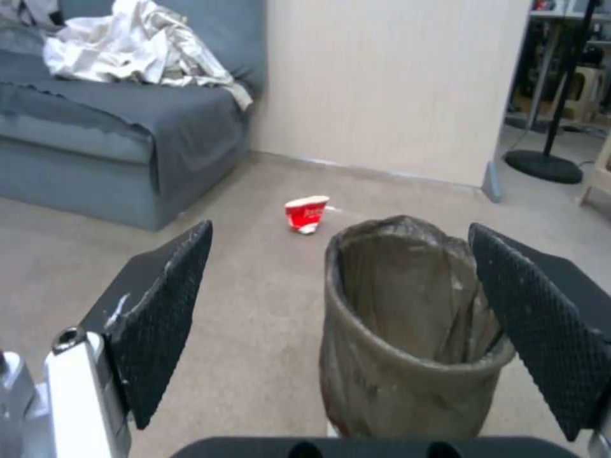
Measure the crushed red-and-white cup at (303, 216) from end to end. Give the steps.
Actual size ~ 12.8 cm
Edge pixels: (287, 220), (323, 212)
Size in pixels = sqrt((323 - 287)**2 + (220 - 212)**2) = 37 px
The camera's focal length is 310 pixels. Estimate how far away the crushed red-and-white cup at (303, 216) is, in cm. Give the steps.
Distance from the camera = focal length * actual size / size in pixels = 310 * 12.8 / 37 = 107.2 cm
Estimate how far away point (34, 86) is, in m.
0.886
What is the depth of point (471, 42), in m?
1.322
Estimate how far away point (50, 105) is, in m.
0.870
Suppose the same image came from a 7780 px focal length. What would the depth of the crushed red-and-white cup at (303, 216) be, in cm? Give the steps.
Distance from the camera = focal length * actual size / size in pixels = 7780 * 12.8 / 37 = 2691.5 cm
